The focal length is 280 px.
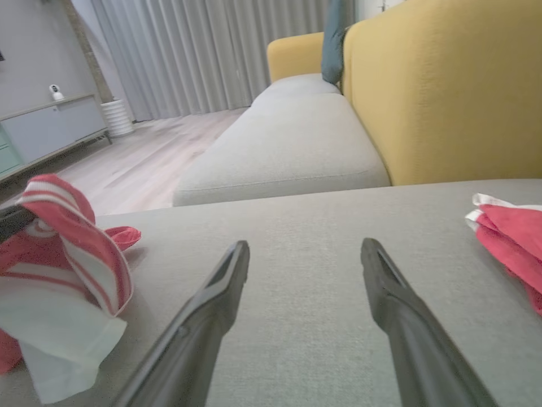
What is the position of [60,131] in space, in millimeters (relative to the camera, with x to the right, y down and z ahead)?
(-1797, -611, 2580)

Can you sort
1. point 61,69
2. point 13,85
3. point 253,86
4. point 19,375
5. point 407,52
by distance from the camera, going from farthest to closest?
1. point 253,86
2. point 61,69
3. point 13,85
4. point 407,52
5. point 19,375

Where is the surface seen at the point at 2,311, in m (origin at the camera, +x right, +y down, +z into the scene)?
(-0.188, 0.076, 0.201)

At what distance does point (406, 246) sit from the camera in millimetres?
313

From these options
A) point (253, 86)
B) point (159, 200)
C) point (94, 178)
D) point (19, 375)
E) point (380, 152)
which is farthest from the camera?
point (253, 86)

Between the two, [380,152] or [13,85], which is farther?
[13,85]

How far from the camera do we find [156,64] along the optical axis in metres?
3.819

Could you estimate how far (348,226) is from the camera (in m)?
0.368

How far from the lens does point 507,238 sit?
236 mm

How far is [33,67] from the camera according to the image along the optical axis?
2.764 m

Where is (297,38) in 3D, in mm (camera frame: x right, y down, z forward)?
(252, -1507, 2633)

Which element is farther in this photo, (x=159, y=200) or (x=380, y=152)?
(x=159, y=200)

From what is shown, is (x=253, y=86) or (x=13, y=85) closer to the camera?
(x=13, y=85)

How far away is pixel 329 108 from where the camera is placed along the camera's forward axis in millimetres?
1189

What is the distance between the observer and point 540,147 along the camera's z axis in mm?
495

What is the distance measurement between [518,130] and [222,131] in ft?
8.534

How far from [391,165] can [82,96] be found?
10.247 ft

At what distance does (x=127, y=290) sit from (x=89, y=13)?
4342mm

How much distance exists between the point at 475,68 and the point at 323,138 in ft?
1.378

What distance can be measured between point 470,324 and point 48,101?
144.53 inches

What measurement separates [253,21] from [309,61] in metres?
1.284

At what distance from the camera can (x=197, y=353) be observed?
6.8 cm

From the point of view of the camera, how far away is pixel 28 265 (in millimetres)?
226
